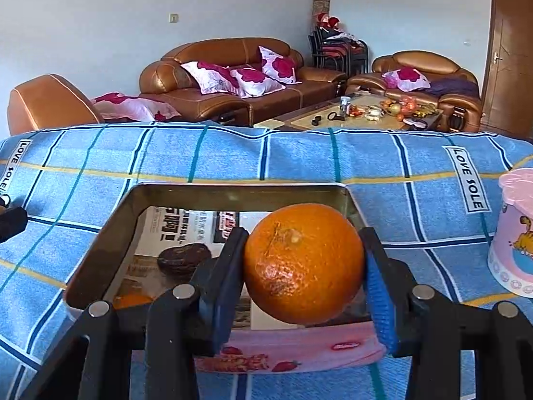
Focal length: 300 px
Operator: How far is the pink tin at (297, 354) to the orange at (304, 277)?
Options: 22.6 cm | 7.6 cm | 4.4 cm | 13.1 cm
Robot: 7.6 cm
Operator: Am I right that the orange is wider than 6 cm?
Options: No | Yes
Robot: No
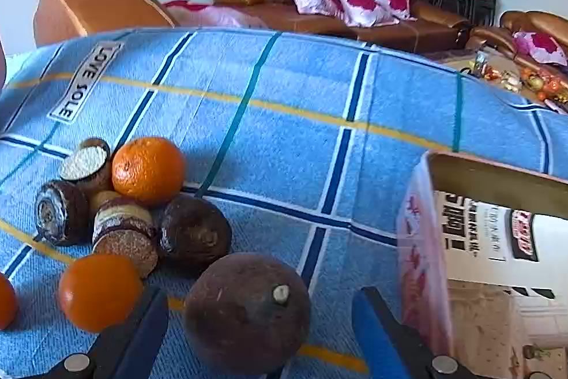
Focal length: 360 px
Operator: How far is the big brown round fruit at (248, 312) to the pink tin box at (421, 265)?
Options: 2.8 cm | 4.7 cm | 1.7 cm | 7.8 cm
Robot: 7.8 cm
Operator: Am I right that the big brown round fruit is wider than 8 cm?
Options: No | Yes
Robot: No
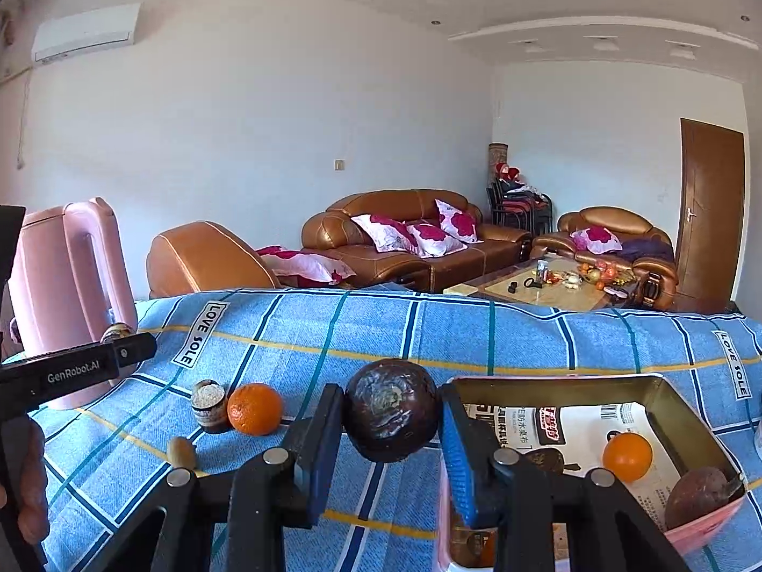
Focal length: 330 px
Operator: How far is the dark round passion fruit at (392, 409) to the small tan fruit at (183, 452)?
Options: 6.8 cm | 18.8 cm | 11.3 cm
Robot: 18.8 cm
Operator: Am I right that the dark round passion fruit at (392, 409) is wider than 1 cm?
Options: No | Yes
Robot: Yes
